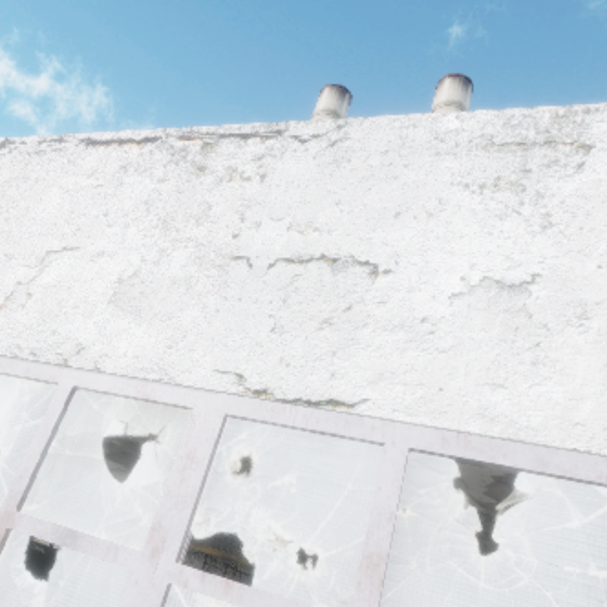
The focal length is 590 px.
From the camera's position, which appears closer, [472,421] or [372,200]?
[472,421]

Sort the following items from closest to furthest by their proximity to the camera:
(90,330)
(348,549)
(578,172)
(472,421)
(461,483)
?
(472,421) → (578,172) → (90,330) → (461,483) → (348,549)

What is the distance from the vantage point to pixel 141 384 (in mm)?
4480

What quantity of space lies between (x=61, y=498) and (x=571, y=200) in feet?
83.7

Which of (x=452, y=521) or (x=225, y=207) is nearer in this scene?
(x=225, y=207)

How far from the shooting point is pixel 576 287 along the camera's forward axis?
4017 mm

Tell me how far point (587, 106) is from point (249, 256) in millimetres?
2840

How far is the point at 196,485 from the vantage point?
3.91 meters

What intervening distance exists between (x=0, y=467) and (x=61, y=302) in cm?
2168

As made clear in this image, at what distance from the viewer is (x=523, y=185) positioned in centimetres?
457

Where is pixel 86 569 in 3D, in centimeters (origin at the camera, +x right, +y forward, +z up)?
(-671, 1703, -821)

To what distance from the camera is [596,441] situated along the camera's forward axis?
3.47 m

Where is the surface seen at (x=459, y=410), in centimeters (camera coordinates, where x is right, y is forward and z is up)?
(95, 375, -68)

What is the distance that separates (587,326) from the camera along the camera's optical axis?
3.86m

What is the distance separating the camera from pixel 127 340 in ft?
15.5

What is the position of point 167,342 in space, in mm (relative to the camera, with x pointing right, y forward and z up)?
(-1111, 4598, -322)

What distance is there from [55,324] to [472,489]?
27.6ft

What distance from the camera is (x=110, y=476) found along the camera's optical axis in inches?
888

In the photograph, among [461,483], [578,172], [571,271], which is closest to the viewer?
[571,271]

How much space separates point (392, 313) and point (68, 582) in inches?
614

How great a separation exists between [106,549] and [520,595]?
61.3 feet

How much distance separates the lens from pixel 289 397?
13.4 ft

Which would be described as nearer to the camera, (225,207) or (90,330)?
(90,330)
